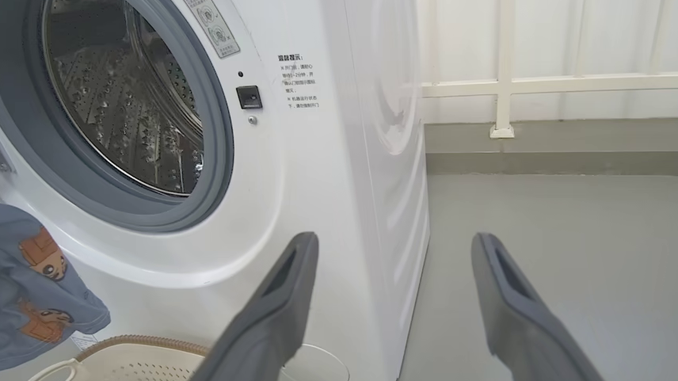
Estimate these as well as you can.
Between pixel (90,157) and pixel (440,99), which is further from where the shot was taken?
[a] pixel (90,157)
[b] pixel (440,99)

[b]

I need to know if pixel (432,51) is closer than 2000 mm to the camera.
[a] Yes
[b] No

[a]

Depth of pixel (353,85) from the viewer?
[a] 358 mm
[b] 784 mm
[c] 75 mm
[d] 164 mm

[a]

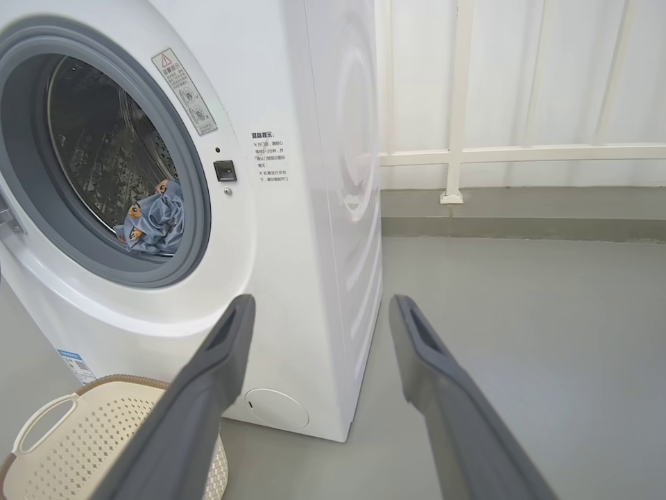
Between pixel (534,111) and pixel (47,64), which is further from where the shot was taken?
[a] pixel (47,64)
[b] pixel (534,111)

[b]

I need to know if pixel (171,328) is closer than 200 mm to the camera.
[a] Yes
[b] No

[b]

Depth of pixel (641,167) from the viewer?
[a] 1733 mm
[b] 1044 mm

[b]

